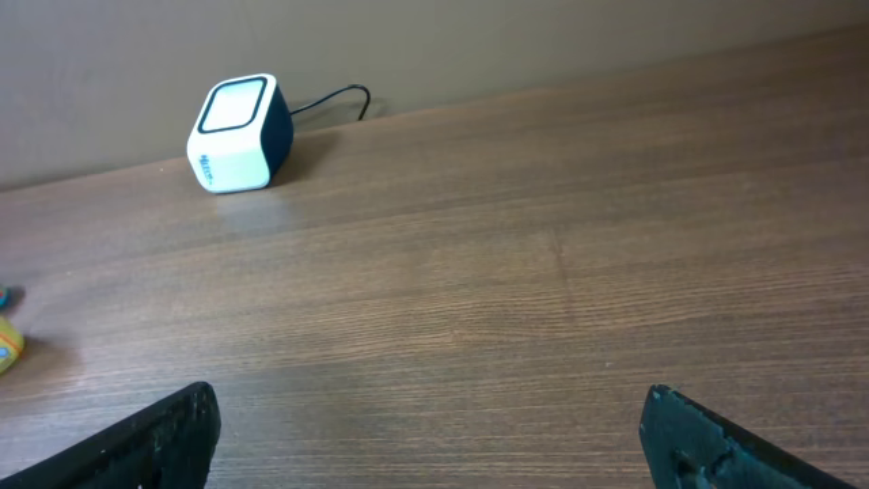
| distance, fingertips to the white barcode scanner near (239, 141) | 43.4 centimeters. |
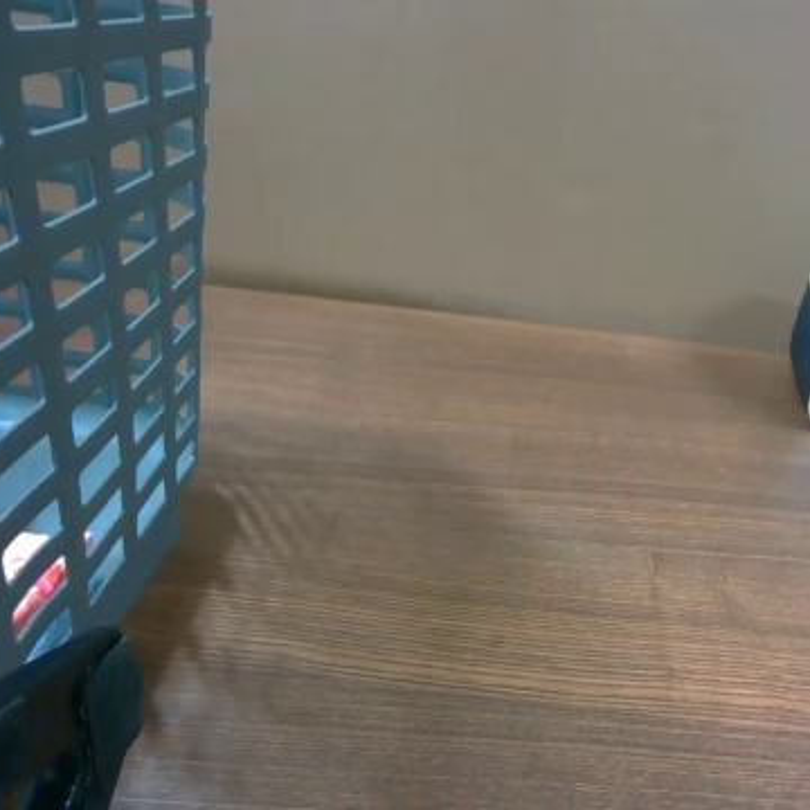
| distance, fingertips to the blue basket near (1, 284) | 14.1 centimeters. |
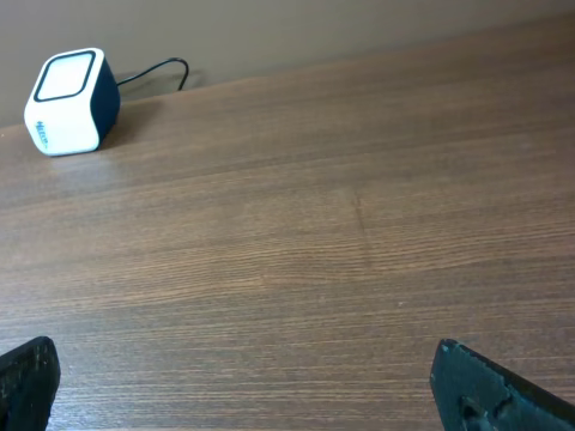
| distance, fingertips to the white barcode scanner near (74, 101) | 43.8 centimeters. |
